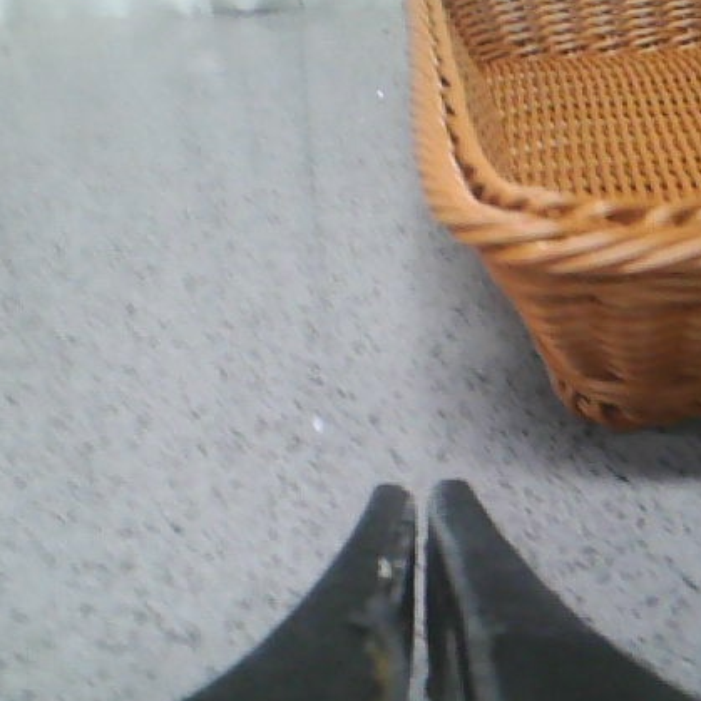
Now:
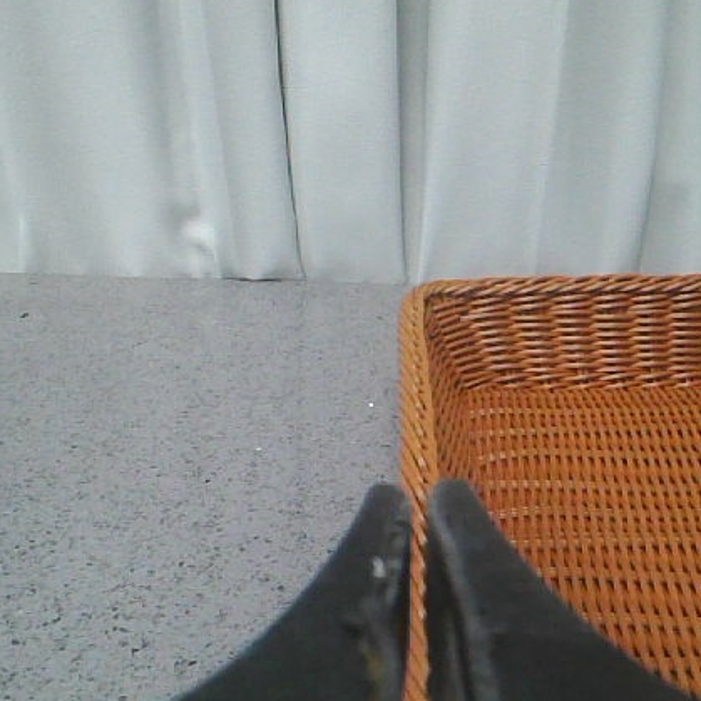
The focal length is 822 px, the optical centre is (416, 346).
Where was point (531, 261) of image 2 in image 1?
out of view
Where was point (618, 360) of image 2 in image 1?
[650, 21]
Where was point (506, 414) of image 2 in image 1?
[527, 78]
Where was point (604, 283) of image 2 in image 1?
out of view
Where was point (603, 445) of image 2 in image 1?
[635, 93]
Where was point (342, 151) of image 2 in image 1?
out of view
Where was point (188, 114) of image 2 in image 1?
out of view
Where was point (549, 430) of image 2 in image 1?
[575, 86]
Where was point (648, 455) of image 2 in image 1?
[686, 97]
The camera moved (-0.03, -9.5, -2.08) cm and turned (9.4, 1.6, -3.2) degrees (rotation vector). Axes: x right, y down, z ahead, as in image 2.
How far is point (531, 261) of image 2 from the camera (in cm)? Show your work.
Same point in image 1: out of view, so can't triangulate
Estimated depth ≈ 63.8 cm
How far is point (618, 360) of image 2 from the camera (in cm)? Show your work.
Same point in image 1: (650, 21)
Lens distortion: small
Without the rotation = (650, 21) rotated by (-9.4, -1.6, 3.2) degrees = (628, 182)
Shift in y = 182 − 360 = -178 px
Pixels from centre = 182 − 346 = -164 px
Depth = (focal length × move down − pixels from centre × move ahead) ÷ shift = (822 × (-9.5) − (-164) × (-2.08)) ÷ (-178) = (-7809 − 341.12) ÷ (-178) = -8150.12 ÷ (-178) = 45.8 cm
